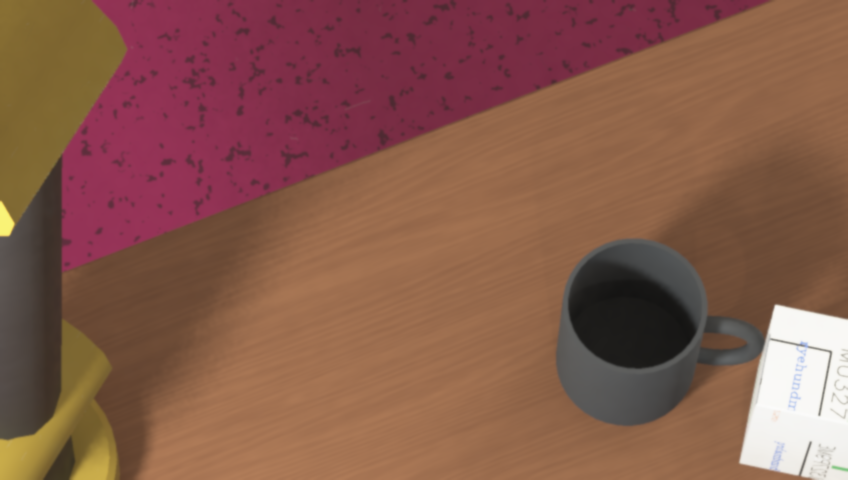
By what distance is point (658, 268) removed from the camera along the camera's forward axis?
7.166 feet

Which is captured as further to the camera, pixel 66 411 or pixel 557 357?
pixel 557 357

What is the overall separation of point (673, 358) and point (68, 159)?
1043 mm

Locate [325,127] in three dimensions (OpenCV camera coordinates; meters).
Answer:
(-0.083, -0.095, 3.170)

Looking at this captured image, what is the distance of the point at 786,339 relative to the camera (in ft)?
6.960

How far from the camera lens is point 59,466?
2.122 m

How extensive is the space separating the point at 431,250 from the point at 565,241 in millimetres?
81

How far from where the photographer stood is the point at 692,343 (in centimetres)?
213.5

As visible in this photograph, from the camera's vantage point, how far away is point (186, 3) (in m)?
3.211

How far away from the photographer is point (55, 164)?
5.513 feet

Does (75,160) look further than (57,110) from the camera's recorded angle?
Yes

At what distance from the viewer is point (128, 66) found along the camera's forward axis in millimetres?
3189

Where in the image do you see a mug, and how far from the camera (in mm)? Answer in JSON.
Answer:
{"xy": [639, 332], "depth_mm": 2230}

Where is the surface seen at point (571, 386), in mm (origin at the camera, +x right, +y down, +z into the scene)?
(86, 86, 2199)

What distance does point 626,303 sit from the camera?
7.338 feet

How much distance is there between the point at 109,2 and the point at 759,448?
118.2 cm

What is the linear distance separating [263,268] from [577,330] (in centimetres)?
19.2

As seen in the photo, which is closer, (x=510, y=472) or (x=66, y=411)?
(x=66, y=411)
